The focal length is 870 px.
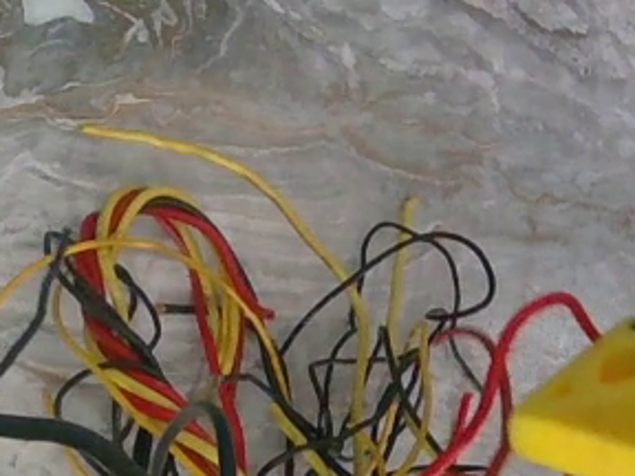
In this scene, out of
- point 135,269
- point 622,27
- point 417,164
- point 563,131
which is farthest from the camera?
point 622,27

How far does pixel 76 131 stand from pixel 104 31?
0.034 meters

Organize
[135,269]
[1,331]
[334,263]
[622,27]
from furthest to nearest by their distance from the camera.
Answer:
[622,27]
[334,263]
[135,269]
[1,331]

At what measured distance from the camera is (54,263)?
0.773ft

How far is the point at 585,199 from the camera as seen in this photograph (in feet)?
1.167

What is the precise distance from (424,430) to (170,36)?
5.95 inches

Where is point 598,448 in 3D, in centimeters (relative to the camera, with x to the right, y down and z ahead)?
(6.4, 4.8, 20.6)

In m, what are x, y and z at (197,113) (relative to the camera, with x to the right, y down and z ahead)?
(-0.038, -0.039, 0.272)

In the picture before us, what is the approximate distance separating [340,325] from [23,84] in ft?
0.410

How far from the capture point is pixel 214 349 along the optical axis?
256 millimetres

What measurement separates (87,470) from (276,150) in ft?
0.386

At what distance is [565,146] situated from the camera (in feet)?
1.166

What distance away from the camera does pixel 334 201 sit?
293 mm

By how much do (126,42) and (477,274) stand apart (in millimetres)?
148

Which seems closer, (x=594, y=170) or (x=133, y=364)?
(x=133, y=364)

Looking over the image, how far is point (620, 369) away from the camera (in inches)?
8.17

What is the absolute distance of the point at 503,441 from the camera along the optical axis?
30.7 cm

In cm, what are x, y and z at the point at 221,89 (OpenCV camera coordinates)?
(-3.1, -4.8, 27.8)

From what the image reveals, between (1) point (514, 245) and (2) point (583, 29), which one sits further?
(2) point (583, 29)

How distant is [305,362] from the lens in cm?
27.6

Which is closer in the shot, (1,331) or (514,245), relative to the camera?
(1,331)

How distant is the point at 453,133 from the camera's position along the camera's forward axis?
1.070ft

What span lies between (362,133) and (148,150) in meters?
0.080
